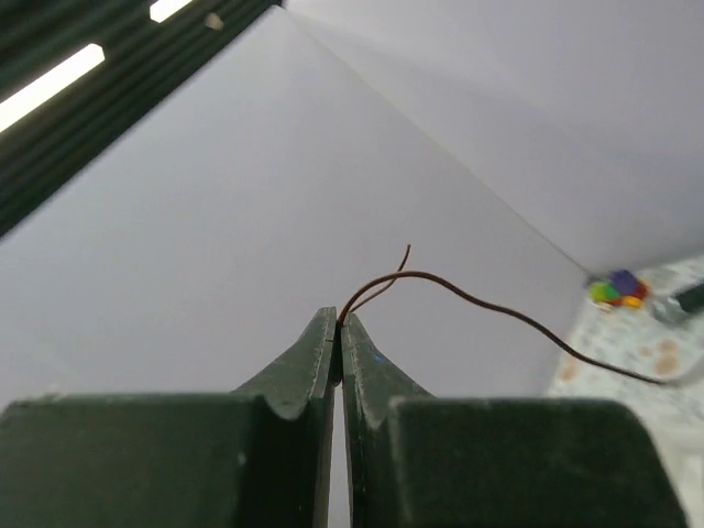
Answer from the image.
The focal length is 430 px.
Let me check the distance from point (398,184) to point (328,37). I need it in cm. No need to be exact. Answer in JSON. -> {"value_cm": 37}
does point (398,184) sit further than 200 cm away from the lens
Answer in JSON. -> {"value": false}
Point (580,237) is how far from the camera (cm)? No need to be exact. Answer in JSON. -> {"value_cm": 98}
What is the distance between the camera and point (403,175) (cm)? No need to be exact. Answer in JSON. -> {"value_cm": 96}
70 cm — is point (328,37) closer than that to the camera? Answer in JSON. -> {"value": false}
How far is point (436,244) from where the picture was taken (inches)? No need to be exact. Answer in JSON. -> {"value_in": 37}
